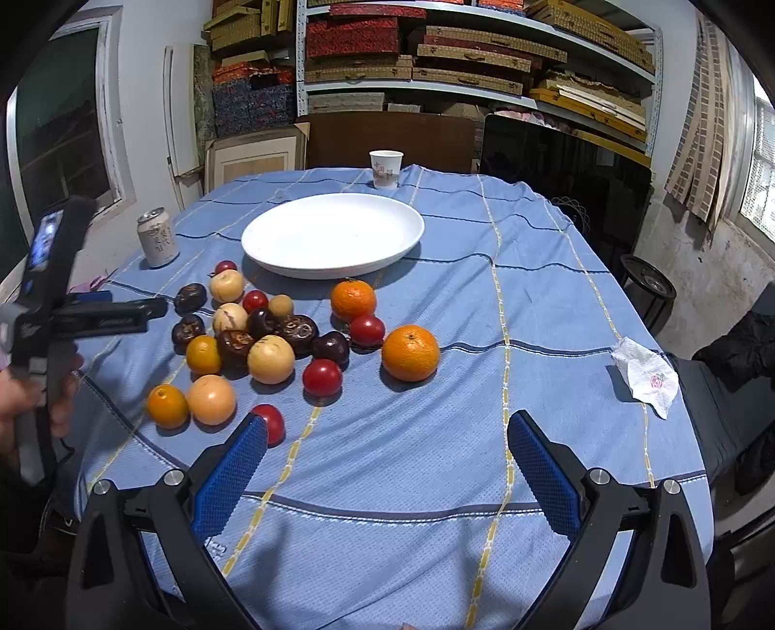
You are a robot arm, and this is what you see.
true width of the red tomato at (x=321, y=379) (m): 0.03
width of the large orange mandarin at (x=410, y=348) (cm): 5
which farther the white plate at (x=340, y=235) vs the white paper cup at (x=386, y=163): white paper cup
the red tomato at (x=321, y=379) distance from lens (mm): 219
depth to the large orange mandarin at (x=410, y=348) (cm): 23
